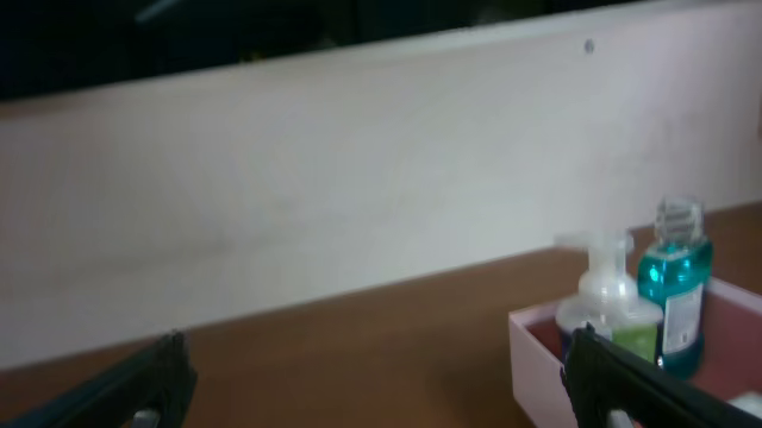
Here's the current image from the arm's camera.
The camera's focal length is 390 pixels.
Q1. how to center the jaws on the box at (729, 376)? left or right, up or down, how much
A1. Right: 32.2 centimetres, then down: 21.9 centimetres

Q2. my fingertips and the teal bottle, less than 80 centimetres apart?
A2. Yes

Q3. Let me know the depth of the box.
A3. 35.6 centimetres

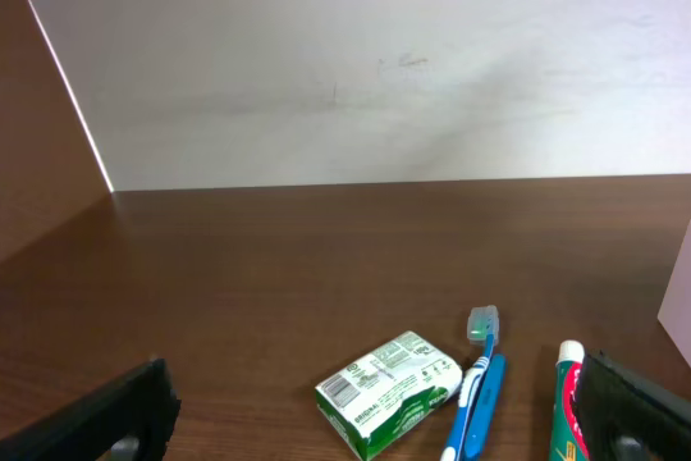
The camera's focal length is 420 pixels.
Q4. how to center the jaws on the green-and-white Dettol soap pack? left or right, up or down, how much
A4. Right: 0.2 centimetres, then down: 13.1 centimetres

Q5. my fingertips and the toothpaste tube at (566, 439), less than 11 centimetres apart?
A5. No

Q6. Let me know the depth of the toothbrush at (484, 319).
A6. 33.3 centimetres

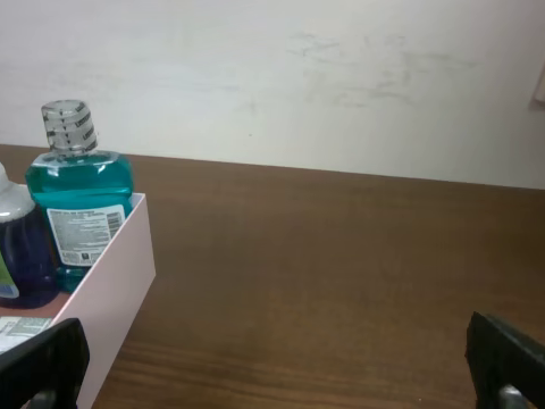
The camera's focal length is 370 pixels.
Q7. my fingertips and the teal bottle, less than 30 centimetres apart?
A7. Yes

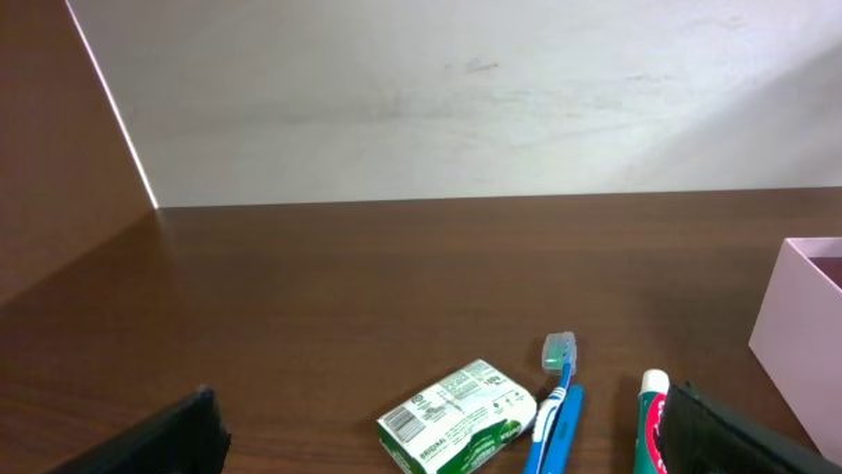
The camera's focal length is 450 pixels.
Q8. my fingertips and the toothbrush at (560, 348), less than 50 centimetres apart?
A8. Yes

